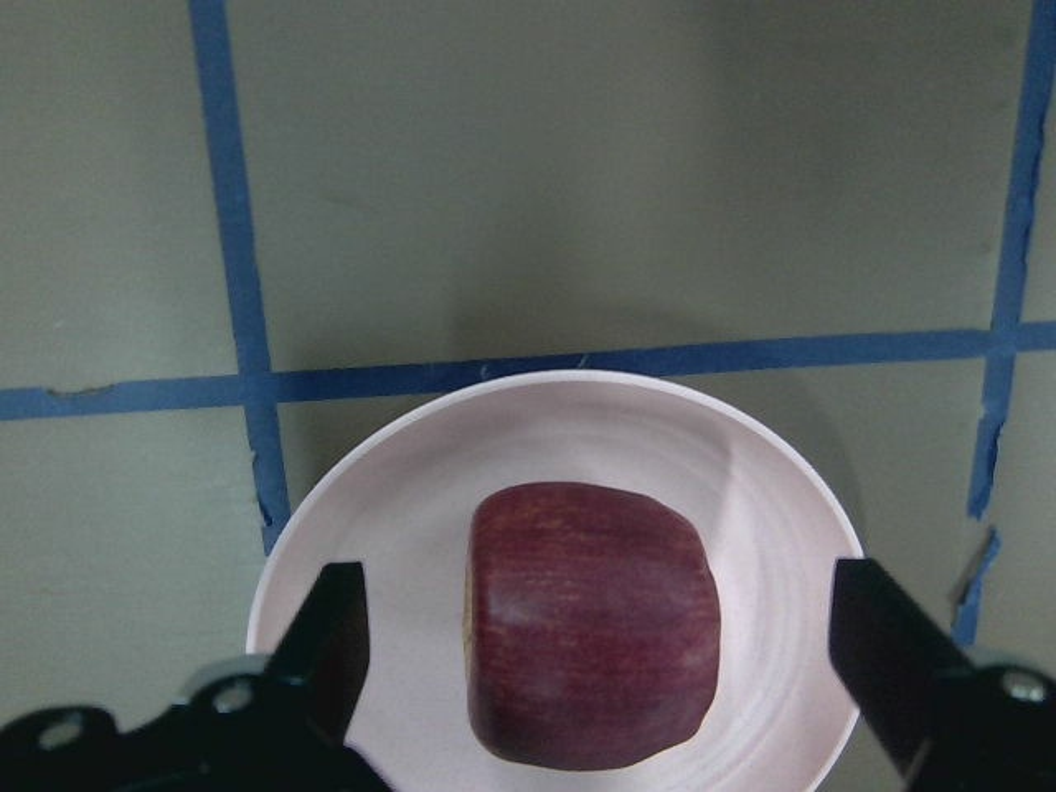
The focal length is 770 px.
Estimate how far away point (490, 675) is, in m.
0.184
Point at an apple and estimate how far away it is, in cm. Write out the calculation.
Position in the image: (594, 627)
Endpoints: (471, 625), (720, 627)
Apparent span = √((720 - 471)² + (627 - 625)²) = 249 px
Actual span ≈ 6.2 cm
Depth = focal length × actual span / apparent span = 770 × 6.2 / 249 = 19.2 cm
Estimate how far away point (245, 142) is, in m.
0.220
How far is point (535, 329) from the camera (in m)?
0.239
